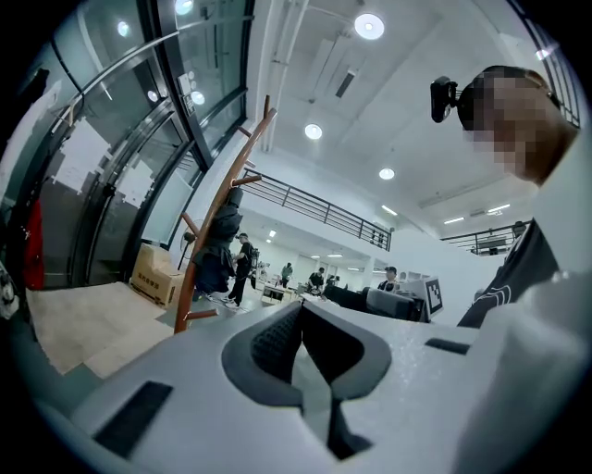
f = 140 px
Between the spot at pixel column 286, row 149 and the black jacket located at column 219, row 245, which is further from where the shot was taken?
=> spot at pixel column 286, row 149
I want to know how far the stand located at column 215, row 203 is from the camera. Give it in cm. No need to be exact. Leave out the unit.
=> 34
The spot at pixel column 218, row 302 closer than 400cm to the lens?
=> yes
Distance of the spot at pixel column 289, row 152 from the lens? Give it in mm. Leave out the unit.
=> 4764
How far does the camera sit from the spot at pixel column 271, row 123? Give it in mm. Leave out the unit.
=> 3226
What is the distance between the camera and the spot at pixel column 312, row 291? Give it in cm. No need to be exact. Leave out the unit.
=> 429
